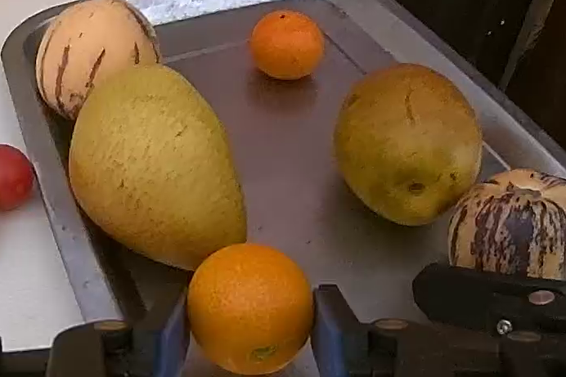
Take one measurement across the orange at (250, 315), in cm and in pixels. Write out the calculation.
True size ≈ 3.3 cm
Edges: (250, 243), (250, 376)
Size in the image = 376 − 243 = 133 px
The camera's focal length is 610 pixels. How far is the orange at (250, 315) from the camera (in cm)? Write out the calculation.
Depth = focal length × true size / size in the image = 610 × 3.3 / 133 = 15.1 cm
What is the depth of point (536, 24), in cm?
89.1
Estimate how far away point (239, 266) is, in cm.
14.5
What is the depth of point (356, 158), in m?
0.206
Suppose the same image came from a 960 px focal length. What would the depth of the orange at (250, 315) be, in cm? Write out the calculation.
Depth = focal length × true size / size in the image = 960 × 3.3 / 133 = 23.8 cm
